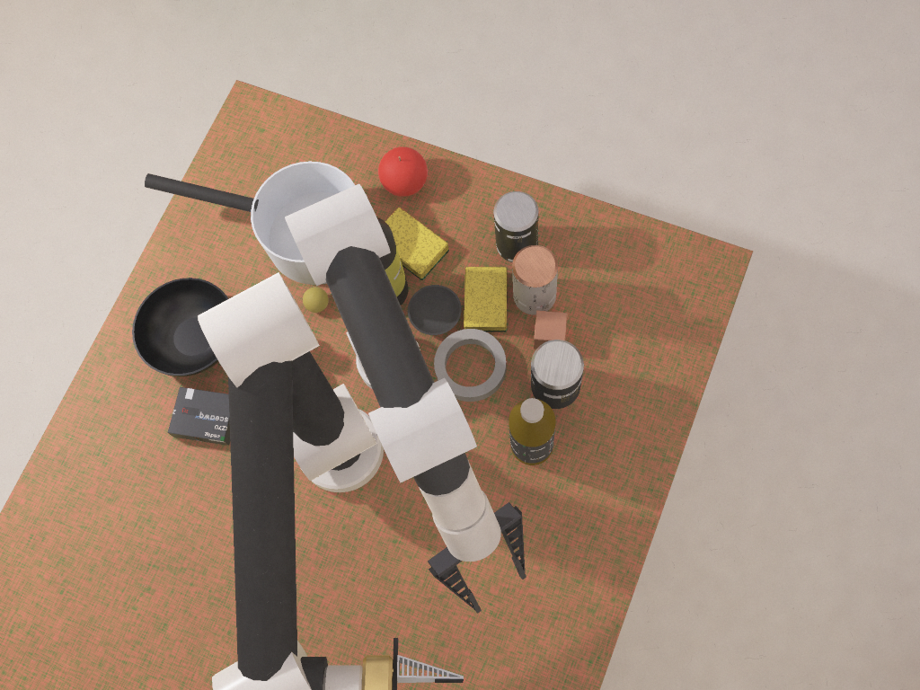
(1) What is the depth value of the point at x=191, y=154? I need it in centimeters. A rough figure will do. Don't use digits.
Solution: two hundred sixty-five centimetres
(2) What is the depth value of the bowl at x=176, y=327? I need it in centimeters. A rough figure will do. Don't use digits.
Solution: one hundred fifty-nine centimetres
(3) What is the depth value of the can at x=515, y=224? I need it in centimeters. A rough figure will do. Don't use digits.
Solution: one hundred forty-eight centimetres
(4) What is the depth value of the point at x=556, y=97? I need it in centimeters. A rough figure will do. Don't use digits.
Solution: two hundred sixty-four centimetres
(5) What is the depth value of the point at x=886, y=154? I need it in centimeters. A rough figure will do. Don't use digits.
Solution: two hundred fifty-two centimetres
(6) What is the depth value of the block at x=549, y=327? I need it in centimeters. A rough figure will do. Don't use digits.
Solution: one hundred fifty centimetres
